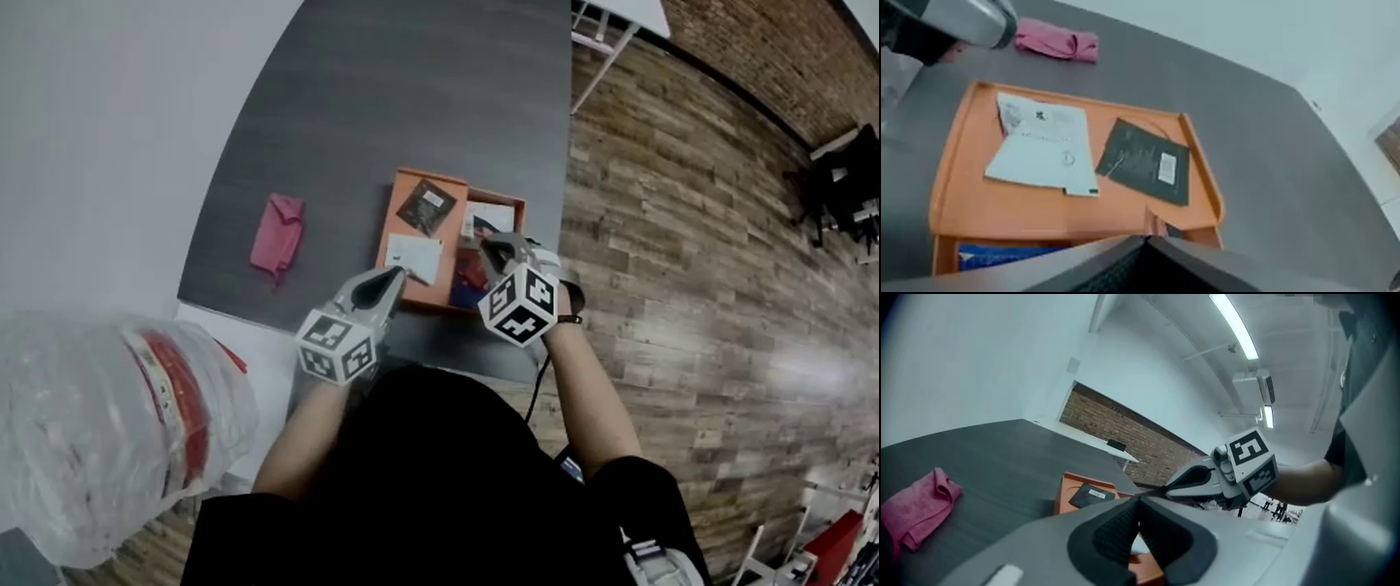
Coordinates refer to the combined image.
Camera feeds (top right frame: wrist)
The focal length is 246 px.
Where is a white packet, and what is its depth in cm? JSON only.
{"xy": [1038, 149], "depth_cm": 17.4}
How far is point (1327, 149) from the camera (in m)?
0.687
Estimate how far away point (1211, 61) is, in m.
0.716
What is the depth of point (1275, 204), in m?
0.390
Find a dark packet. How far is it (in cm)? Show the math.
Pixel: (1149, 160)
Endpoints: (1106, 145), (1188, 179)
Span in pixels = √((1188 - 1106)² + (179 - 145)²) = 89 px
Physical span ≈ 8.5 cm
Distance from the camera = focal length · physical span / span in pixels = 246 · 8.5 / 89 = 23.5 cm
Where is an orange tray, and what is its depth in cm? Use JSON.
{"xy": [955, 152], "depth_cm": 15.2}
